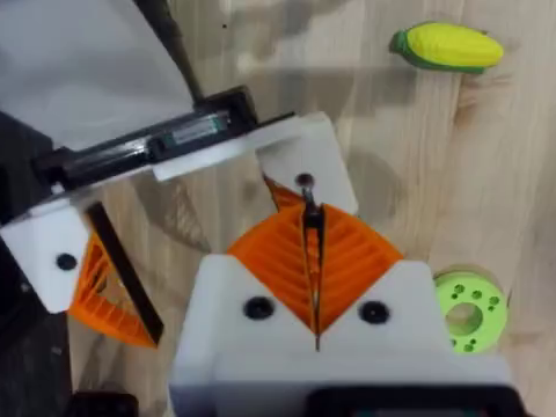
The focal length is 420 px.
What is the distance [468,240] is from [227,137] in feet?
1.000

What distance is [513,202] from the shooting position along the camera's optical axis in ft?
1.286

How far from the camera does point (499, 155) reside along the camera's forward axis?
38.0 cm

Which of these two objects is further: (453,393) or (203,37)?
(203,37)

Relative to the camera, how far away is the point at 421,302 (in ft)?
0.406

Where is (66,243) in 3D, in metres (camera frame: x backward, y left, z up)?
(-0.222, 0.106, -0.018)

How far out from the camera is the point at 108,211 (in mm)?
410

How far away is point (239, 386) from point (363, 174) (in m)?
0.311

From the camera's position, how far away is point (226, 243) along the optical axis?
417 mm

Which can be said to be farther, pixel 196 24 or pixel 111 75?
pixel 196 24

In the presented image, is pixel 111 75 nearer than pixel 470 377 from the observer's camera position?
No

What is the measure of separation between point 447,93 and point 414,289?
11.43 inches

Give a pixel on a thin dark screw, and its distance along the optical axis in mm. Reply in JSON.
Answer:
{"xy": [305, 182], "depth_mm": 214}

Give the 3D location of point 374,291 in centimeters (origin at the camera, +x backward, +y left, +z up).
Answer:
(-12.9, -3.0, -2.5)

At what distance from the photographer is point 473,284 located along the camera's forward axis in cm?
39.6

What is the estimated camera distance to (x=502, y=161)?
0.381 metres

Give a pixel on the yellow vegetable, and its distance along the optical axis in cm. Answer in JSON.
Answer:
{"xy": [446, 46], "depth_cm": 32.6}

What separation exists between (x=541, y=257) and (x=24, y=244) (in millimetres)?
432

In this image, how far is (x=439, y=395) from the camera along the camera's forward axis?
0.092 meters
